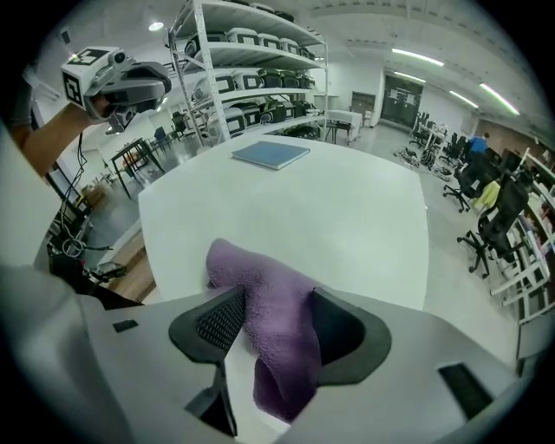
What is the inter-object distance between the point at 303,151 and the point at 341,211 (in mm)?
244

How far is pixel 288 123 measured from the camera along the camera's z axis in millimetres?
1335

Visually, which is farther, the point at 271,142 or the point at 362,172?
the point at 271,142

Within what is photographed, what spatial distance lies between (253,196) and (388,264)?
25.3cm

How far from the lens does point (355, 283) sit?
0.14m

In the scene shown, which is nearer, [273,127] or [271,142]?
[271,142]

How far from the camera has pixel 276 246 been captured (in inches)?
7.07

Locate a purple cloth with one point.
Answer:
(277, 339)

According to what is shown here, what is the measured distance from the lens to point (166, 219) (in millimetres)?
245

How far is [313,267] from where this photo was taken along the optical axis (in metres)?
0.16

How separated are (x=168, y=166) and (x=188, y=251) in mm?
3489

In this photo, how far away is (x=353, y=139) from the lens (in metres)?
2.38

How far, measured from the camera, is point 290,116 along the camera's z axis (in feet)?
5.00

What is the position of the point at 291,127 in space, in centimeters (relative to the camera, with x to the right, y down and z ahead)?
(21.9, -155.9, 183.7)

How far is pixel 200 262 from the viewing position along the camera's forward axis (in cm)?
17.4

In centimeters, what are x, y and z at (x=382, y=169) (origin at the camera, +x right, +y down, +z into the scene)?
(28.6, -15.0, 28.7)

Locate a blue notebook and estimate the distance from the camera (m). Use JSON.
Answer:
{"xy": [270, 155], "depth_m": 0.351}

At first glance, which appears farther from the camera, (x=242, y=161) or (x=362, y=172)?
(x=242, y=161)

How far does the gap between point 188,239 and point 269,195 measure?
169 mm
